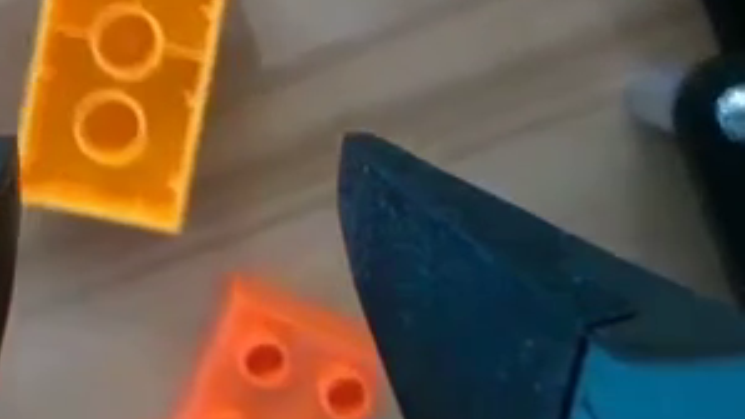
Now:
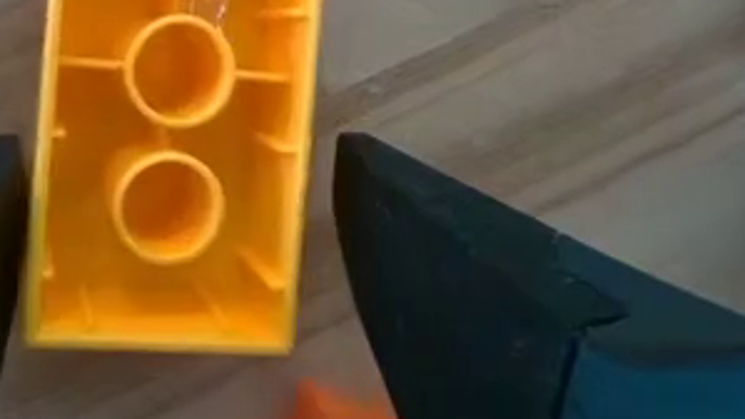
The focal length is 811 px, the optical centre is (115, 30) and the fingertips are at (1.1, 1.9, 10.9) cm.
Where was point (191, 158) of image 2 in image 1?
[130, 100]
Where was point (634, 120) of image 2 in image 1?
[508, 102]
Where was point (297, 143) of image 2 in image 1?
[198, 99]
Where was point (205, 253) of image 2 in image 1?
[133, 163]
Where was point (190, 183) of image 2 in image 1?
[128, 116]
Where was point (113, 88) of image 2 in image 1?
[84, 50]
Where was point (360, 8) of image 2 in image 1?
[290, 7]
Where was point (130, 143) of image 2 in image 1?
[93, 86]
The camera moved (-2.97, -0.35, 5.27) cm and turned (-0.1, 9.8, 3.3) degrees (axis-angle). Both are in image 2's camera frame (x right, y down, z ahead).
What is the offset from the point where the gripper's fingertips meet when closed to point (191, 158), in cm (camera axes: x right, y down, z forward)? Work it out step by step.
Match in image 1: (130, 100)
Lens distortion: small
With the camera's turn undone = (130, 100) rotated by (0.1, -9.8, -3.3) degrees = (-6, 102)
Disparity in x = -6 - 191 = -197 px
Pixels from centre = -6 - 115 = -121 px
Depth = (focal length * move right - pixels from centre * move ahead) / disparity = (811 * (-2.97) - (-121) * 5.27) / (-197) = (-2408.67 - (-637.67)) / (-197) = -1771 / (-197) = 9.0 cm
Right of the camera = (x - centre x) * depth / focal length = (191 - 115) * 9.0 / 811 = 0.8 cm
Down from the camera = (y - centre y) * depth / focal length = (158 - 30) * 9.0 / 811 = 1.4 cm
From the fingertips = (right, down, depth) - fingertips = (0.8, 1.4, 9.0) - (1.1, 1.9, 10.9) = (-0.3, -0.5, -1.9) cm
Between the fingers? maybe
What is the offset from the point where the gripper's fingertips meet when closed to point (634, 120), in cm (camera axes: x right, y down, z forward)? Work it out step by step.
Match in image 1: (508, 102)
Lens distortion: small
With the camera's turn undone = (508, 102) rotated by (0.1, -9.8, -3.3) degrees = (352, 79)
Disparity in x = 352 - 634 = -282 px
Pixels from centre = 352 - 115 = 237 px
Depth = (focal length * move right - pixels from centre * move ahead) / disparity = (811 * (-2.97) - 237 * 5.27) / (-282) = (-2408.67 - 1248.99) / (-282) = -3657.66 / (-282) = 13.0 cm
Right of the camera = (x - centre x) * depth / focal length = (634 - 115) * 13.0 / 811 = 8.3 cm
Down from the camera = (y - centre y) * depth / focal length = (120 - 30) * 13.0 / 811 = 1.4 cm
From the fingertips = (right, down, depth) - fingertips = (8.3, 1.4, 13.0) - (1.1, 1.9, 10.9) = (7.2, -0.5, 2.1) cm
Between the fingers? no
